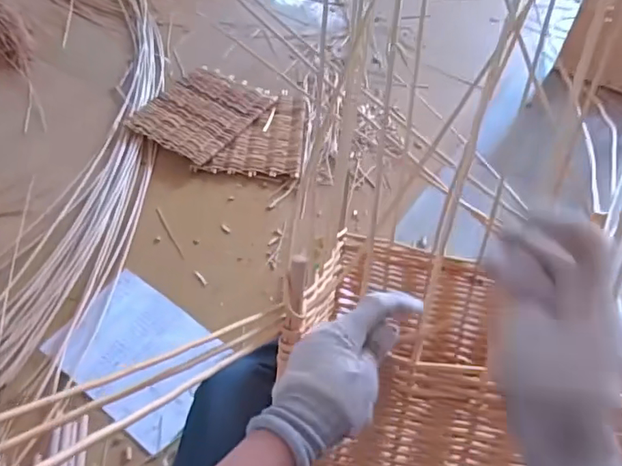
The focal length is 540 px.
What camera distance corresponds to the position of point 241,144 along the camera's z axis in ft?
4.094

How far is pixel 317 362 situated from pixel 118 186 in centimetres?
89.1

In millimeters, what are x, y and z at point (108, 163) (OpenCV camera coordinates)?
(-476, -164, 1213)

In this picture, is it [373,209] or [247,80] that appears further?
[247,80]

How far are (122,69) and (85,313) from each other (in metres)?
0.752

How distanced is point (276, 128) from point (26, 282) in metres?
0.652

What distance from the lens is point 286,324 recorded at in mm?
469

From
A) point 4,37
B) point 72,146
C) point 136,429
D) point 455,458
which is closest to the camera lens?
point 455,458

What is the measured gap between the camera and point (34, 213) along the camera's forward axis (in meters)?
1.109

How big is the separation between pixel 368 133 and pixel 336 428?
3.202ft

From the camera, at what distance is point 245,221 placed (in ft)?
3.738

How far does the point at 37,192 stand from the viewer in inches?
45.30

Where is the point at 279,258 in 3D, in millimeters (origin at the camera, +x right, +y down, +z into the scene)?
(-65, 52, 1085)

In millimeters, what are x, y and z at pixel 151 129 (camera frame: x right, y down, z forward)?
(-376, -244, 1229)

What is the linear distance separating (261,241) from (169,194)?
0.245 metres

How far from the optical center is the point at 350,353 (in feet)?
1.379

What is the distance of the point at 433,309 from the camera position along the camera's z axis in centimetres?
72.0

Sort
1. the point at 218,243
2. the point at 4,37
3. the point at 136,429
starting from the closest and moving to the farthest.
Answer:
the point at 136,429
the point at 218,243
the point at 4,37

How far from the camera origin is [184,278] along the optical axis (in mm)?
1056

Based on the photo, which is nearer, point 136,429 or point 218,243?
point 136,429

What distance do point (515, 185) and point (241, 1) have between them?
962 millimetres

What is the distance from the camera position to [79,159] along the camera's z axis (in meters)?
1.219

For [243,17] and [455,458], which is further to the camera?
[243,17]
